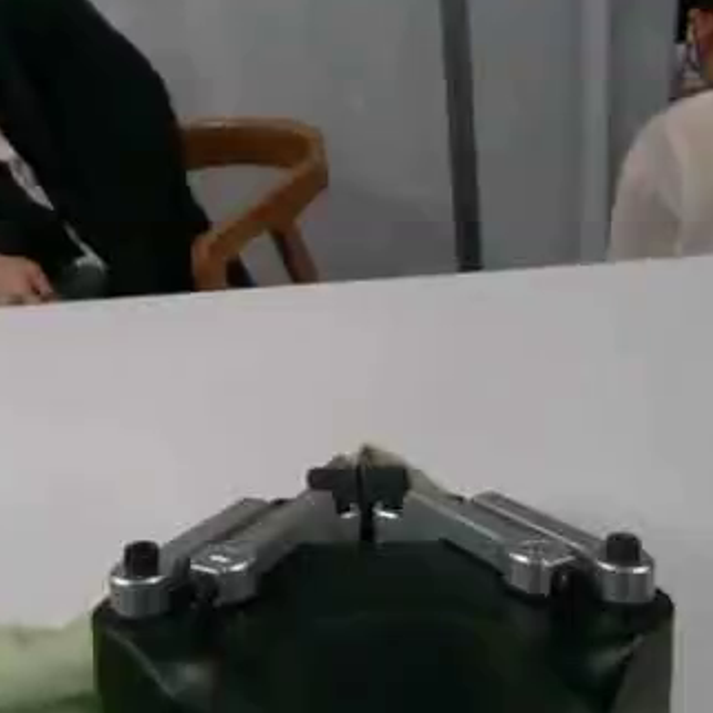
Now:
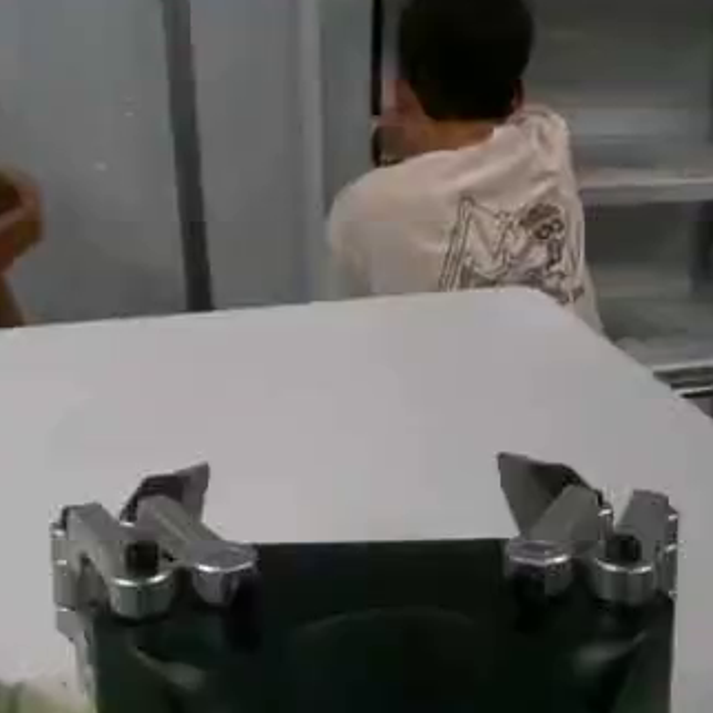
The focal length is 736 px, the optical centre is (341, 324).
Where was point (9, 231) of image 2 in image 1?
[299, 182]
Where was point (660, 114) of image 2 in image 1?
out of view
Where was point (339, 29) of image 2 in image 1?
out of view
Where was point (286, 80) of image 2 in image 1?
[566, 8]
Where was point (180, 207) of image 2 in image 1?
[451, 149]
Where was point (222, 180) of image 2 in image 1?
[495, 119]
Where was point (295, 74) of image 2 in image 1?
out of view
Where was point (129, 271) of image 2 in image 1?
[401, 214]
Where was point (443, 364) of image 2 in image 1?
out of view
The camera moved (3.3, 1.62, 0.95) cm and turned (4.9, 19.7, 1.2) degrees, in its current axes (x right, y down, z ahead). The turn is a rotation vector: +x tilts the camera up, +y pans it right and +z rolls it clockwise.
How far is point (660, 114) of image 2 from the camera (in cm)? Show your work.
In image 1: out of view, so can't triangulate
Estimated depth ≈ 169.8 cm
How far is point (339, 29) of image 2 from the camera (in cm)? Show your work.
In image 1: out of view, so can't triangulate
Estimated depth ≈ 141.6 cm
